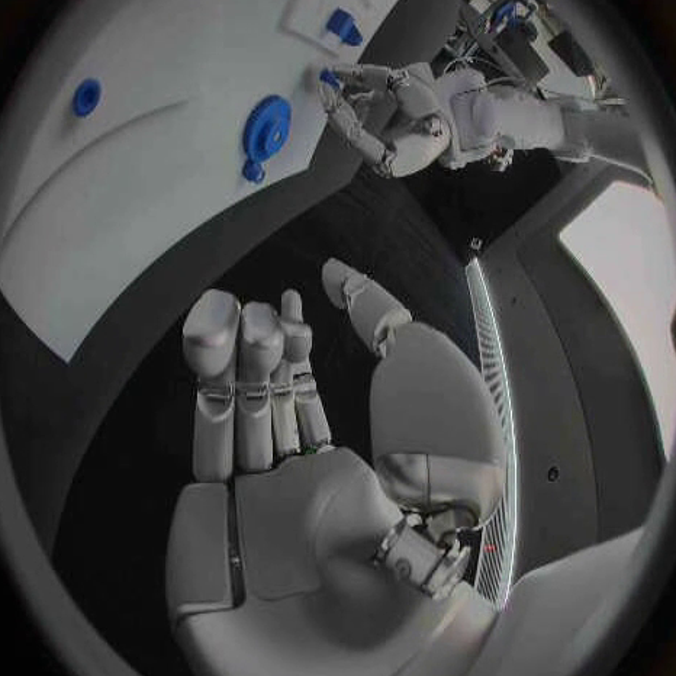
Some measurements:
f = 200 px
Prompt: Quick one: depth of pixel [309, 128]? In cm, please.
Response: 20.9 cm

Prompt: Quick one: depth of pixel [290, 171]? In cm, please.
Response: 25.6 cm

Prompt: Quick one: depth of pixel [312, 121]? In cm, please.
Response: 20.1 cm

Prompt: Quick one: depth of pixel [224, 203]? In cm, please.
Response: 17.0 cm

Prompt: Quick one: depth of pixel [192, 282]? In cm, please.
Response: 20.4 cm

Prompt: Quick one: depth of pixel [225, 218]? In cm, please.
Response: 19.8 cm

